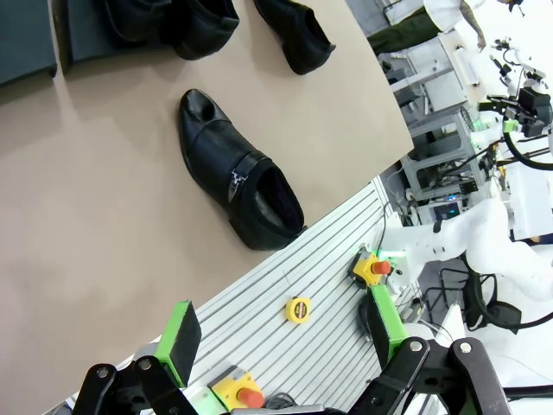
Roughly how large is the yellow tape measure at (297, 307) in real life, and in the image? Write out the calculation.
Real span ≈ 6.0 cm
Opposite edges: (297, 297), (297, 323)
Span in pixels = 323 - 297 = 26 px
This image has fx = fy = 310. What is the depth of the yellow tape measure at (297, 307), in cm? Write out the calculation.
Depth = focal length × real span / span in pixels = 310 × 6.0 / 26 = 71.5 cm
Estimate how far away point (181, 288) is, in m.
0.41
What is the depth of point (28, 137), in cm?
30.2
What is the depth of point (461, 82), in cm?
171.1
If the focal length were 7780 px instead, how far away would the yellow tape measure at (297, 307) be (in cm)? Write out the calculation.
Depth = focal length × real span / span in pixels = 7780 × 6.0 / 26 = 1795.4 cm
